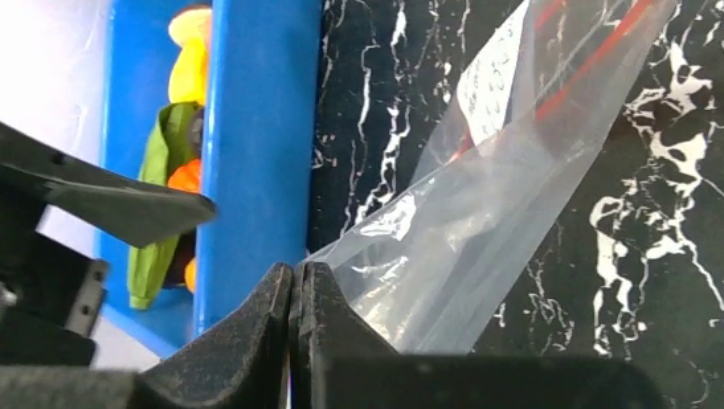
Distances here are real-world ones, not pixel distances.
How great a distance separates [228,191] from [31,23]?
0.397 meters

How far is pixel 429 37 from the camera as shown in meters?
0.450

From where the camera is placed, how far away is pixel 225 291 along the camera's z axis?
1.542 ft

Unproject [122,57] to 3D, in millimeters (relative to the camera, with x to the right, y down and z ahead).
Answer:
(-286, -175, 666)

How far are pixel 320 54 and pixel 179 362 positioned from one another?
0.501 m

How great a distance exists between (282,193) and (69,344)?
0.273 meters

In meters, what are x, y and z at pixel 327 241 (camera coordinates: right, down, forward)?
(-0.033, 0.034, 0.534)

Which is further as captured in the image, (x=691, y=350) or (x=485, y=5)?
(x=485, y=5)

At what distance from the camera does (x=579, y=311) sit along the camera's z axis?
34.8cm

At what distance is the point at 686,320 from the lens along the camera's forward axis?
30.4cm

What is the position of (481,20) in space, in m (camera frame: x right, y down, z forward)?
(0.084, -0.130, 0.412)

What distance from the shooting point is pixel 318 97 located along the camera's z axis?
0.554 metres

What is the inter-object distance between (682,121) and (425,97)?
0.616 ft

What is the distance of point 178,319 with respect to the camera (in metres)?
0.589

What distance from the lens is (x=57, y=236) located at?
69.4 centimetres

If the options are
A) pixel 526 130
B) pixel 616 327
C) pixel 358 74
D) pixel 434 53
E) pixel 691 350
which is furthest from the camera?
pixel 358 74

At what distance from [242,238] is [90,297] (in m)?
0.194

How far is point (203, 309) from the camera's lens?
1.480 feet

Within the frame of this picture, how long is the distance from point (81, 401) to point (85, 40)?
0.770 metres

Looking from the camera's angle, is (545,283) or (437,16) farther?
(437,16)

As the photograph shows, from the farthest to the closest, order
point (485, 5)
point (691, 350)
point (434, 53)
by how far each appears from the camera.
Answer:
point (434, 53), point (485, 5), point (691, 350)

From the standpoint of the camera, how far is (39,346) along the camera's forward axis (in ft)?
0.839

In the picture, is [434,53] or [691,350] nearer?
[691,350]
